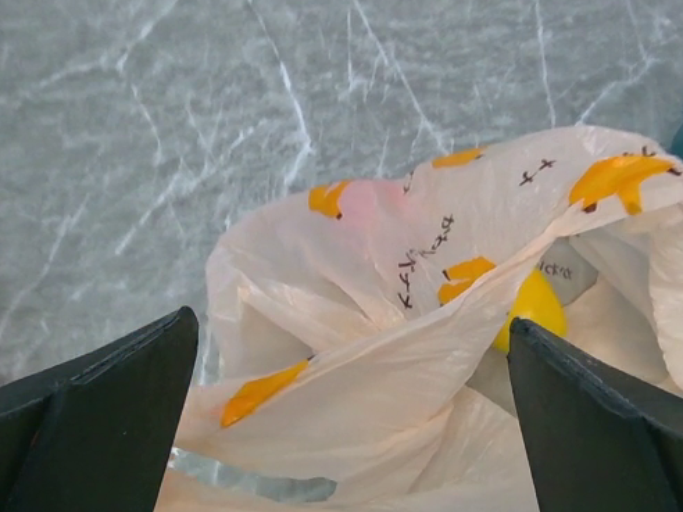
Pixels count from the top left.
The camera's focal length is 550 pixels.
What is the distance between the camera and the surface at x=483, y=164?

29.3 cm

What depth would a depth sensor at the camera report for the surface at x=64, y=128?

45.8 cm

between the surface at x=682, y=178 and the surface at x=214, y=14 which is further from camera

the surface at x=214, y=14

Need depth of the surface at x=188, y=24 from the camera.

51.4 cm

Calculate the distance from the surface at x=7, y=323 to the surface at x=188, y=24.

30.5 cm

